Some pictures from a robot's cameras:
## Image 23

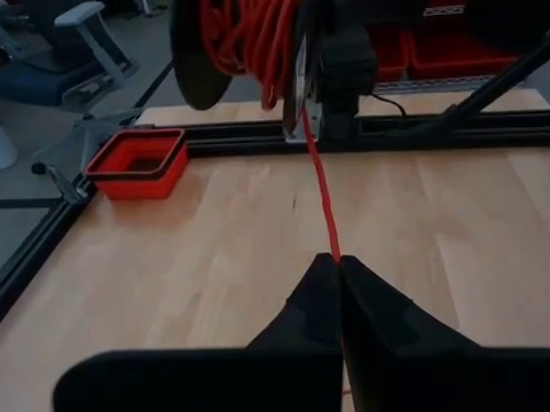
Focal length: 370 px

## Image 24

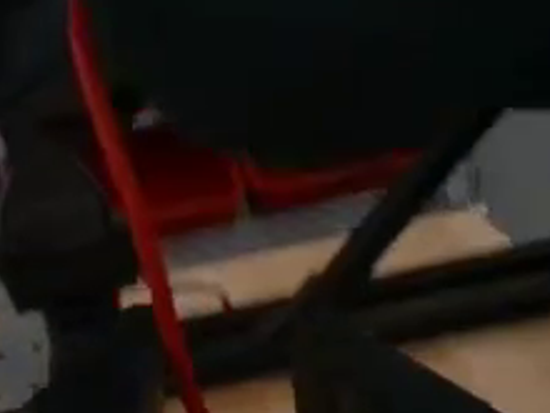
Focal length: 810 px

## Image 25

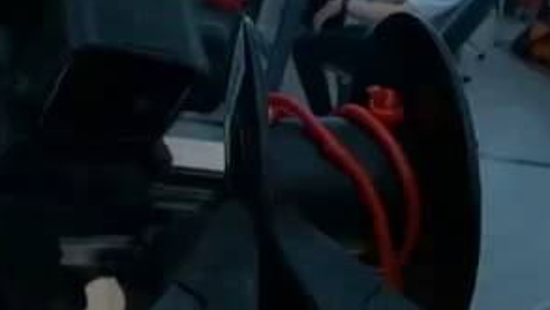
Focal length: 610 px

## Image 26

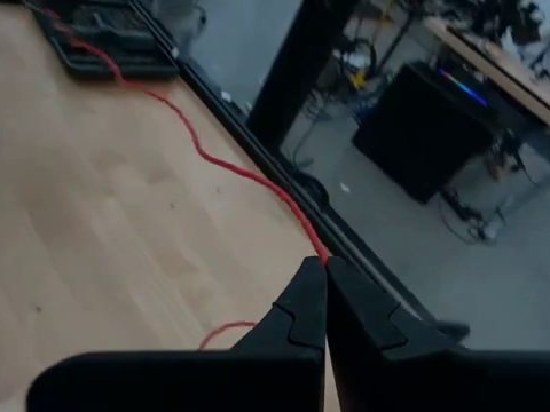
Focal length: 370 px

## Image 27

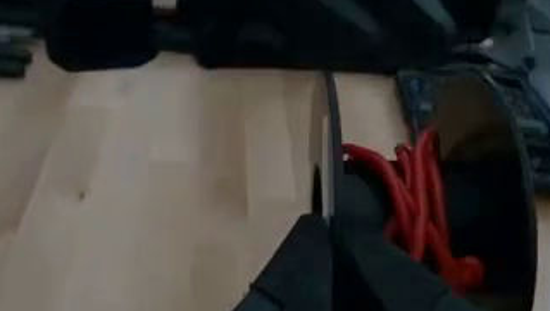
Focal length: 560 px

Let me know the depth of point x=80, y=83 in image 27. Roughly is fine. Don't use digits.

Five hundred sixty-two millimetres.

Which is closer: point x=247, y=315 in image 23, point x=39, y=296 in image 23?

Point x=247, y=315 in image 23.

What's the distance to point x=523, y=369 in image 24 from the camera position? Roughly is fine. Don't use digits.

Five hundred fifty-three millimetres.

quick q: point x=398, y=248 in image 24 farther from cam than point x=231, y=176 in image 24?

Nope.

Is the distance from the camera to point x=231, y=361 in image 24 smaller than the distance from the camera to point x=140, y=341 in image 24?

Nope.

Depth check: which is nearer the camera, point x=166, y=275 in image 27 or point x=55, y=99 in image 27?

Point x=166, y=275 in image 27.

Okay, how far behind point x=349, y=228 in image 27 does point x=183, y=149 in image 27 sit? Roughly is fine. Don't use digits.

Four hundred fourteen millimetres.

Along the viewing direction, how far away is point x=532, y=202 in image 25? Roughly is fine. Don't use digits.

Three thousand two hundred twenty-two millimetres.

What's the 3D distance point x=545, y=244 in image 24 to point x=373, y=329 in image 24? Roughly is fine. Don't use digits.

One hundred sixty-five millimetres.

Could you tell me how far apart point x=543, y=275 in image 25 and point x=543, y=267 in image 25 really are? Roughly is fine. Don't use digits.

Seventy-three millimetres.

